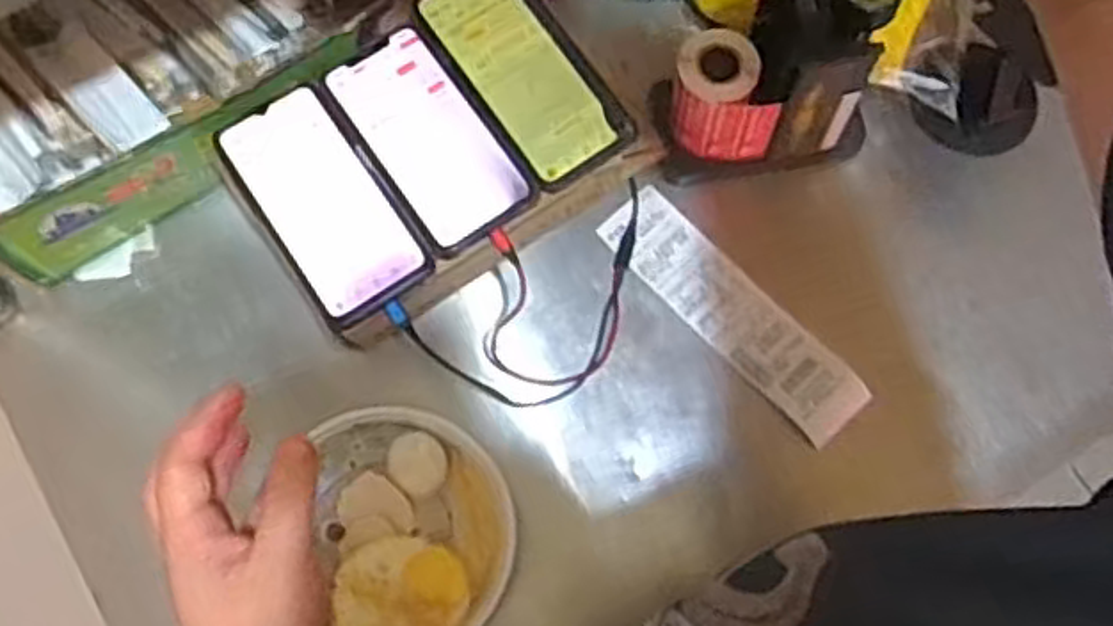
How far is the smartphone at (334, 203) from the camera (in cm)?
67.2
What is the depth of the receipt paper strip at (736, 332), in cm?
74.5
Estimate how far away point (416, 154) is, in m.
0.678
